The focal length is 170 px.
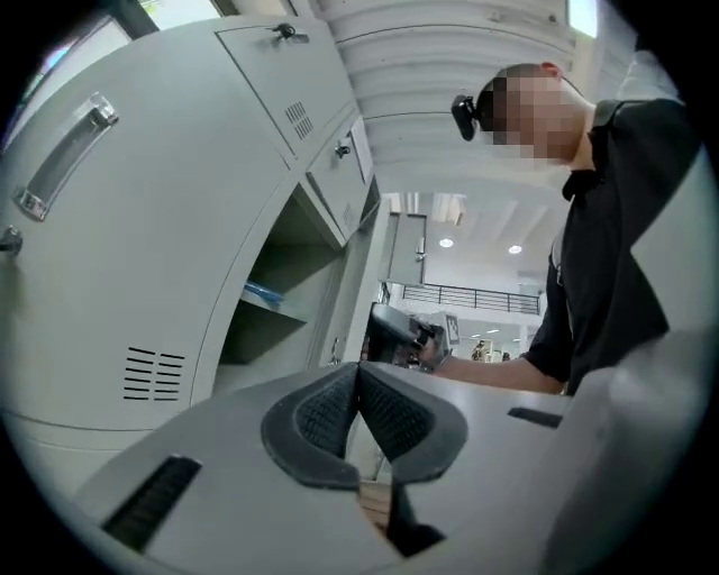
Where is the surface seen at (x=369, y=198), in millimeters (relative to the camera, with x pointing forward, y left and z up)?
(818, -54, 447)

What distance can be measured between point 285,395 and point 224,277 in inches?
7.40

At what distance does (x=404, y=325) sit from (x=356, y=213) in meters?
0.455

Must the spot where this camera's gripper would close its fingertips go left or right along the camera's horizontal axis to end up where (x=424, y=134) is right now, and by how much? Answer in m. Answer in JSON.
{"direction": "right", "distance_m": 0.608}

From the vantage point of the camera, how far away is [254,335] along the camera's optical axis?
0.488m

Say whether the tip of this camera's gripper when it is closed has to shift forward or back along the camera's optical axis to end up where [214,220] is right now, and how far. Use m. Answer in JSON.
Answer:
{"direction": "forward", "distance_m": 0.047}

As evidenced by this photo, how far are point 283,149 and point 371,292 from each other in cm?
38.2

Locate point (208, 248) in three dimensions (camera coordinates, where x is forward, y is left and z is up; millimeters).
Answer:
(157, 175, 42)

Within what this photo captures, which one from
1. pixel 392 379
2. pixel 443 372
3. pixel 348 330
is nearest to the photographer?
pixel 392 379

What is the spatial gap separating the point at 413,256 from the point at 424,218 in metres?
0.253

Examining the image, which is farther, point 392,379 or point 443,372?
point 443,372

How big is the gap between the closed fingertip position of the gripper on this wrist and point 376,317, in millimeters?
110

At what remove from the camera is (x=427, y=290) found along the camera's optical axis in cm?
598.7

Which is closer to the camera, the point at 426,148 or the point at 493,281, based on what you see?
the point at 426,148

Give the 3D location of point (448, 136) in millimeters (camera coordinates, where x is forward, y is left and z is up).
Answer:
(1163, -839, 1382)

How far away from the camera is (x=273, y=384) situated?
0.075 m

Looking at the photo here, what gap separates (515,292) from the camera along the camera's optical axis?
4.857m

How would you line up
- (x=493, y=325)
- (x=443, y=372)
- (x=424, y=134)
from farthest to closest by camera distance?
1. (x=493, y=325)
2. (x=424, y=134)
3. (x=443, y=372)

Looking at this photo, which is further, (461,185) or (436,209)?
(436,209)

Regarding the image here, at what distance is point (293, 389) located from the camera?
7.2 centimetres

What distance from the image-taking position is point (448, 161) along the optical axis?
1381mm

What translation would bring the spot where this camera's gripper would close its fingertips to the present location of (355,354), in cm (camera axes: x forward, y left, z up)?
(30.1, 1.6, -12.4)

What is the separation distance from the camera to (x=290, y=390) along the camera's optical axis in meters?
0.071

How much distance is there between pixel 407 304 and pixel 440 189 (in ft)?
16.036

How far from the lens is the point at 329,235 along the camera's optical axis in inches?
17.24

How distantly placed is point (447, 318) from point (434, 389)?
0.217 m

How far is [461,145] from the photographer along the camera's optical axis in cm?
119.6
